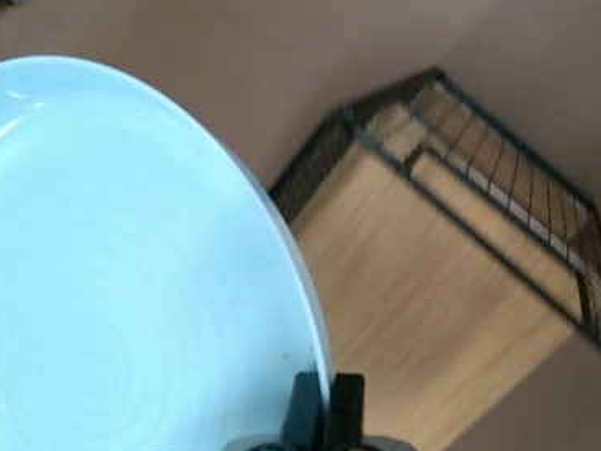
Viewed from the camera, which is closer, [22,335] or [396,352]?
[22,335]

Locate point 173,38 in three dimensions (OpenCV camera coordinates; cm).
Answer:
(-10.4, -15.5, 52.8)

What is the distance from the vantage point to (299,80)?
500 mm

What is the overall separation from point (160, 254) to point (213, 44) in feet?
1.145

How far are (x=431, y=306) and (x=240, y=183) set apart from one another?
0.630 feet

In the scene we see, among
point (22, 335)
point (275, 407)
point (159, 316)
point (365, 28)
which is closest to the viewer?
point (275, 407)

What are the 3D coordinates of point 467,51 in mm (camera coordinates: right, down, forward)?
(123, -128, 447)

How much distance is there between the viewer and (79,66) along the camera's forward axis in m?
0.187

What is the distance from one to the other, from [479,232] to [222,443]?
0.582 ft

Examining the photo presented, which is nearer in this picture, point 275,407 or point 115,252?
point 275,407

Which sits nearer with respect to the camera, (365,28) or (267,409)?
(267,409)

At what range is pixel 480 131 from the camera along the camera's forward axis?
0.439m

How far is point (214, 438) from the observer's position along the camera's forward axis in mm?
201

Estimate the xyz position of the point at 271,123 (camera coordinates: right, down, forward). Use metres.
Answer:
(-0.022, -0.084, 0.520)

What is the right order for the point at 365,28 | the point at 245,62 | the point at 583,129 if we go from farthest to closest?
the point at 245,62
the point at 365,28
the point at 583,129

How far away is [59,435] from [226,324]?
82mm

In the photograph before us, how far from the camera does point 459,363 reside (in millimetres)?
345

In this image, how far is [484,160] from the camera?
387 millimetres

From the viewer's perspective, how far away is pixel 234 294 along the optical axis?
19.5cm

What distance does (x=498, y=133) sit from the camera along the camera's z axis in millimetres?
453

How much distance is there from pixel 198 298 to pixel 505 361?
201mm

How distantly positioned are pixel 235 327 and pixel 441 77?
0.321 meters

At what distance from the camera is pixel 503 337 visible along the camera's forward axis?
33.2 centimetres
